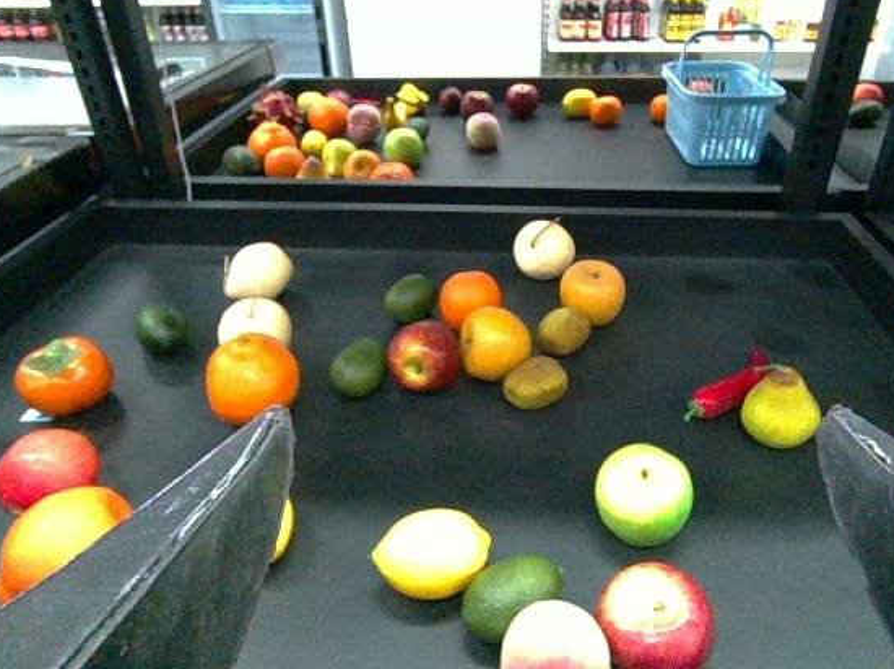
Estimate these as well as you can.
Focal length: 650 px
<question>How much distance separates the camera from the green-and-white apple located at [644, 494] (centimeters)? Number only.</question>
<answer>53.8</answer>
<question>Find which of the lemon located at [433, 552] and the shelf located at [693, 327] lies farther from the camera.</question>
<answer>shelf</answer>
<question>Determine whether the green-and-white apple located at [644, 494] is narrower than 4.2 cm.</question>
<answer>nope</answer>
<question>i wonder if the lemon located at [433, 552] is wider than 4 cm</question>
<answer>yep</answer>
